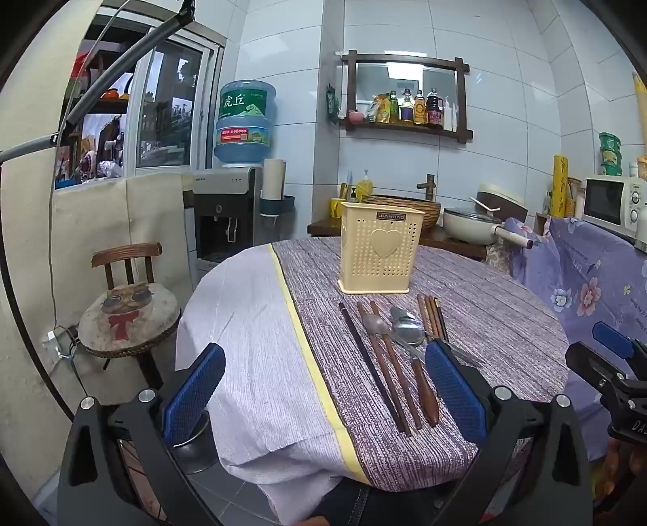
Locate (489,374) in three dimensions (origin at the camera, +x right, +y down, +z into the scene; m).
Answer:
(0.201, 0.126, 0.235)

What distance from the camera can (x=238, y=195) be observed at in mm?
896

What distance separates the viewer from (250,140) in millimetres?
891

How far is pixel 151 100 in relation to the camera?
2.193 feet

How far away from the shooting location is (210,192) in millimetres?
925

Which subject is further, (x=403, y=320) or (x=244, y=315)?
(x=244, y=315)

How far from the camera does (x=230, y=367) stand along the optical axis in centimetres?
24.4

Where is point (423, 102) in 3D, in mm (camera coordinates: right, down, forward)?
(539, -921, 1045)

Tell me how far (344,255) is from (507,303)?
1.201 feet

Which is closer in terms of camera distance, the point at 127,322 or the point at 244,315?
the point at 244,315

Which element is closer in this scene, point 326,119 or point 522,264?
point 522,264

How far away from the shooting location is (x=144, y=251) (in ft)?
2.067

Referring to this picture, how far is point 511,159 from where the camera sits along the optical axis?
104.0 cm

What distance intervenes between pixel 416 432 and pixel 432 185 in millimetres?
1286

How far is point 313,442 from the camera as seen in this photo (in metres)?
0.166

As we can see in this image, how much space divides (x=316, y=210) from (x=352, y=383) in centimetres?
102.9

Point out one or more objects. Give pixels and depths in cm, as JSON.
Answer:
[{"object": "upright cream utensil holder", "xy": [380, 251], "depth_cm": 41.5}]

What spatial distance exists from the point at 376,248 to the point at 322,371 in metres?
0.236
